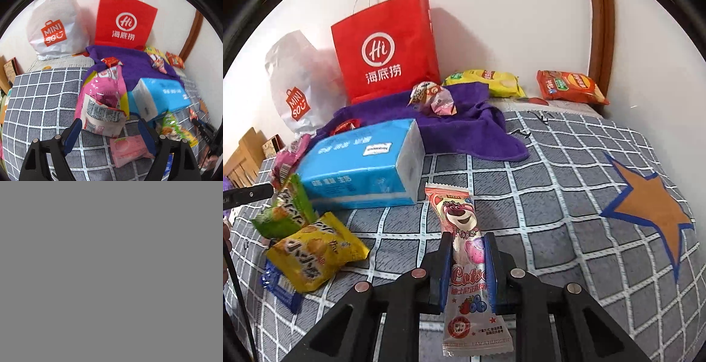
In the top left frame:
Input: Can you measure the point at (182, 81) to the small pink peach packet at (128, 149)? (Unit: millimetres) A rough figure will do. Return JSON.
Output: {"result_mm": 324}
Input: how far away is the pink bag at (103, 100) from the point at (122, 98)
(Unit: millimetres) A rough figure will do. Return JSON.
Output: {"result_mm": 33}
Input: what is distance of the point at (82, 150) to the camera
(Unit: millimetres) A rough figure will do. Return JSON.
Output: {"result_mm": 121}
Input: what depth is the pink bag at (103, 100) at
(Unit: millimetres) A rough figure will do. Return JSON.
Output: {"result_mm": 126}
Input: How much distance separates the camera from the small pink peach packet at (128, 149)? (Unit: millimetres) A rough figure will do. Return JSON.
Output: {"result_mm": 120}
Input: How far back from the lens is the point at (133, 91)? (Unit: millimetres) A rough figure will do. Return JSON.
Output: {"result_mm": 206}
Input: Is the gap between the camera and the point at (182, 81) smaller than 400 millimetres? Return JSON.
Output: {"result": true}
